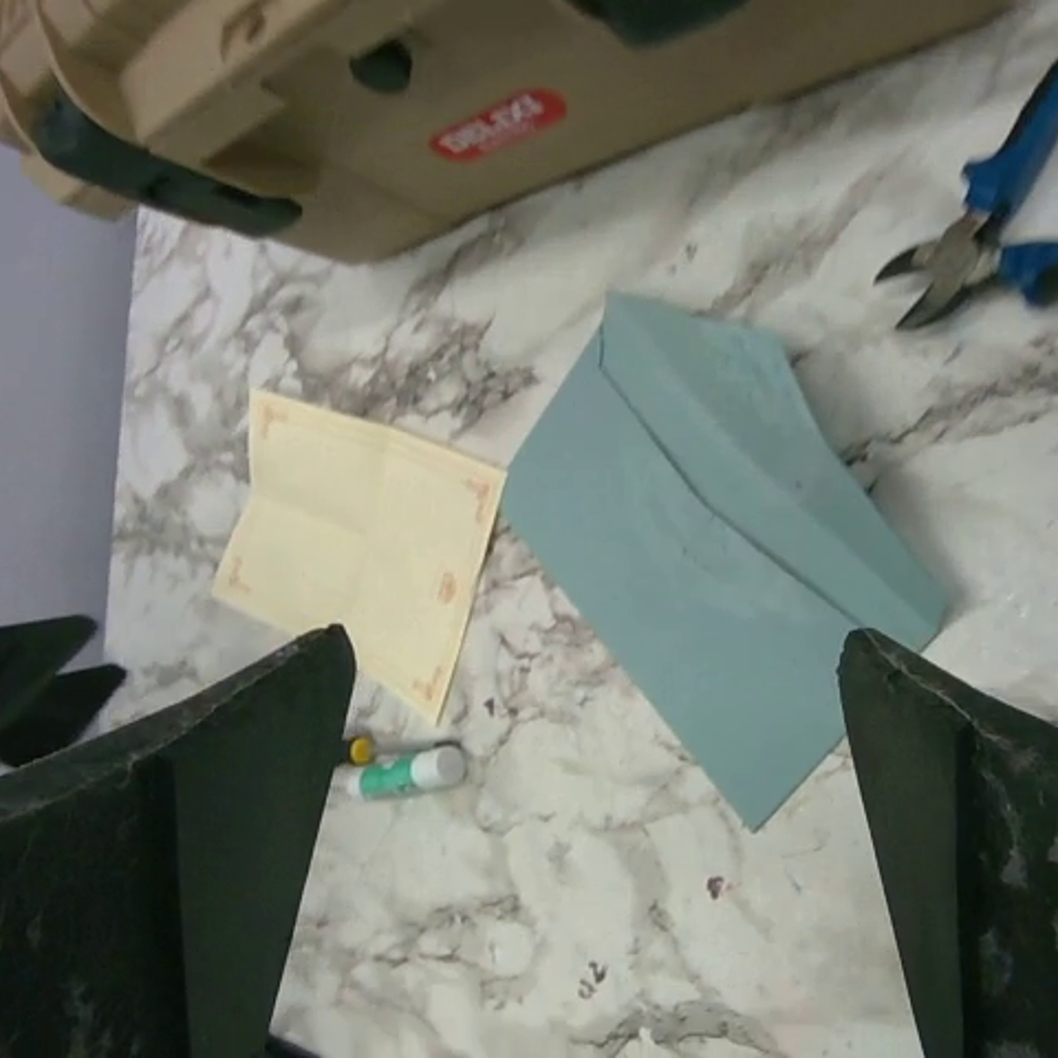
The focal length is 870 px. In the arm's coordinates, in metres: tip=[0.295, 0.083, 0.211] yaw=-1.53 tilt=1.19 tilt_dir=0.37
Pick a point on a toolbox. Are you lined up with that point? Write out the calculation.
Toolbox: at (342, 131)
Going straight down, the gripper lands at: (974, 672)
Error right in the picture ≈ -0.217 m
Error up in the picture ≈ 0.248 m
Picture right, in the arm's axes = (cos(yaw), sin(yaw)) = (cos(-1.53), sin(-1.53)) = (0.041, -0.999)
Picture up, in the arm's axes = (-sin(yaw), cos(yaw)) = (0.999, 0.041)
Move = error right × picture right + error up × picture up = -0.217 × (0.041, -0.999) + 0.248 × (0.999, 0.041) = (0.239, 0.227) m
Target = tip + move = (0.295, 0.083) + (0.239, 0.227) = (0.534, 0.310) m
Distance to move = √(0.239² + 0.227²) = 0.330 m
Lined up (within 0.02 m)? 0.330 ≥ 0.02, so no
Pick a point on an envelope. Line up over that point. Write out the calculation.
Envelope: at (679, 494)
Going straight down, the gripper lands at: (974, 672)
Error right in the picture ≈ -0.120 m
Error up in the picture ≈ 0.083 m
Picture right, in the arm's axes = (cos(yaw), sin(yaw)) = (cos(-1.53), sin(-1.53)) = (0.041, -0.999)
Picture up, in the arm's axes = (-sin(yaw), cos(yaw)) = (0.999, 0.041)
Move = error right × picture right + error up × picture up = -0.120 × (0.041, -0.999) + 0.083 × (0.999, 0.041) = (0.078, 0.123) m
Target = tip + move = (0.295, 0.083) + (0.078, 0.123) = (0.373, 0.206) m
Distance to move = √(0.078² + 0.123²) = 0.146 m
Lined up already (within 0.02 m)? 0.146 ≥ 0.02, so no
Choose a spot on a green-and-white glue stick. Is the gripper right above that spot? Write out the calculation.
Green-and-white glue stick: at (435, 770)
Going straight down, the gripper lands at: (974, 672)
Error right in the picture ≈ -0.269 m
Error up in the picture ≈ -0.040 m
Picture right, in the arm's axes = (cos(yaw), sin(yaw)) = (cos(-1.53), sin(-1.53)) = (0.041, -0.999)
Picture up, in the arm's axes = (-sin(yaw), cos(yaw)) = (0.999, 0.041)
Move = error right × picture right + error up × picture up = -0.269 × (0.041, -0.999) + (-0.040) × (0.999, 0.041) = (-0.051, 0.267) m
Target = tip + move = (0.295, 0.083) + (-0.051, 0.267) = (0.244, 0.350) m
Distance to move = √((-0.051)² + 0.267²) = 0.272 m
Lined up (within 0.02 m)? 0.272 ≥ 0.02, so no
